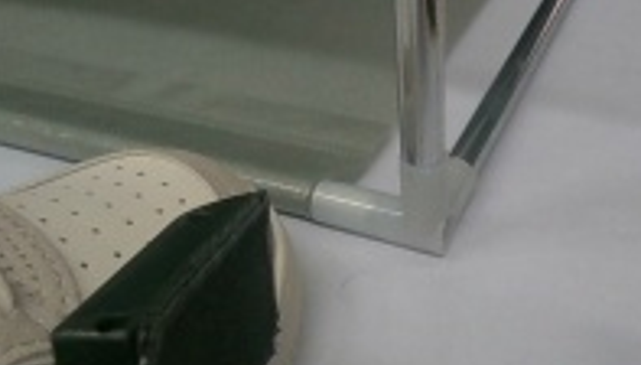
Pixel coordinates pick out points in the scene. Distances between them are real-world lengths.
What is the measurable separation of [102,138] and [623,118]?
0.516 feet

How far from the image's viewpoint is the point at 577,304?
15.6 cm

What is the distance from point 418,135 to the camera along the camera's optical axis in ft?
0.525

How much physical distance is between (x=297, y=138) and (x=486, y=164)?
2.24 inches

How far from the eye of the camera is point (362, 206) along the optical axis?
0.589 feet

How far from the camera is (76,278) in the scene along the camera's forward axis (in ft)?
0.410

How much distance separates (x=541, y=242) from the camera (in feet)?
0.570

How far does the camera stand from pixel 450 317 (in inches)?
6.27

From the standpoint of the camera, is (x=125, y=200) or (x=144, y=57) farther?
(x=144, y=57)

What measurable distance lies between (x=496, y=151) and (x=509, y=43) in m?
0.065

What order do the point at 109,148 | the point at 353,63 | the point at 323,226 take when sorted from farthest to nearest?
the point at 353,63 → the point at 109,148 → the point at 323,226

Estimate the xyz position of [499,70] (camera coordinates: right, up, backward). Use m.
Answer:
(0.062, 0.039, -0.240)

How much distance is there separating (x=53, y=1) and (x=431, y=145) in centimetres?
21.0

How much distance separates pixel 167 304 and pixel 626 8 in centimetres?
25.4

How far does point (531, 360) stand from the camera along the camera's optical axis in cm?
14.7

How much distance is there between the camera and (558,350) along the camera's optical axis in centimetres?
14.8

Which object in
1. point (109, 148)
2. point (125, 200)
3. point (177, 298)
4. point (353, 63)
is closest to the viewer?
point (177, 298)

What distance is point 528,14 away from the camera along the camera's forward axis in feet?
0.883

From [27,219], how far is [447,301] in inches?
3.42

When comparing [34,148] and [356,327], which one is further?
[34,148]

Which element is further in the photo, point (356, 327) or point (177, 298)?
point (356, 327)

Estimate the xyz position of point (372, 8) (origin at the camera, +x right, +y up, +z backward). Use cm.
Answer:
(2.2, 6.9, -28.4)

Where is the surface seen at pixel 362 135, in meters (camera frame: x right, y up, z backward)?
(0.014, 0.014, -0.215)
